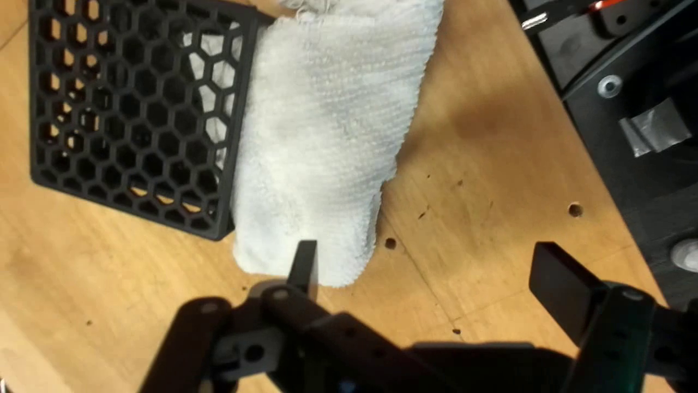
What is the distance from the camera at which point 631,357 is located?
0.084 metres

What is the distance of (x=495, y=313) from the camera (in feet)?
1.022

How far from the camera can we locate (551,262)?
143 millimetres

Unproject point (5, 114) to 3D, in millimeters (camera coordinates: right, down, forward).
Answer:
(-290, -71, 337)

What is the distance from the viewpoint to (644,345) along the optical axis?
0.088 m

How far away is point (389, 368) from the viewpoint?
0.260ft

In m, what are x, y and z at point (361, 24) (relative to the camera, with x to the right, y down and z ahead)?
(0.006, -0.095, 0.218)

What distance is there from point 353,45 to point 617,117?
27.4cm

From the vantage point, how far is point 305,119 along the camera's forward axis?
0.736 ft

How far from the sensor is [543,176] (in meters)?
0.278

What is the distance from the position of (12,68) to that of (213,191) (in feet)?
0.761

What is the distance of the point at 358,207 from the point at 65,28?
0.195 meters

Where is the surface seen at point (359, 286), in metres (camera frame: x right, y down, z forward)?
(0.007, 0.072, 0.326)

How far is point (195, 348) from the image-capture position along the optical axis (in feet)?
0.300

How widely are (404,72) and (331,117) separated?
0.160 ft

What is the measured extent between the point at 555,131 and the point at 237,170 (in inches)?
8.23

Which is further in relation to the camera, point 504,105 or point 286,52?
point 504,105

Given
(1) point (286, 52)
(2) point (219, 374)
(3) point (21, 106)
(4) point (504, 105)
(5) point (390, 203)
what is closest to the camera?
(2) point (219, 374)

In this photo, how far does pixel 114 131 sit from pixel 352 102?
148 millimetres

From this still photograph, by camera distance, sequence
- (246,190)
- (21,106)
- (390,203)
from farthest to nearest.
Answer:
(21,106) > (390,203) > (246,190)

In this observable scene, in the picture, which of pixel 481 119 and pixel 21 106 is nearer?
pixel 481 119

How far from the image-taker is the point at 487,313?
31.3cm

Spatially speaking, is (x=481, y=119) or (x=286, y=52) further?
(x=481, y=119)
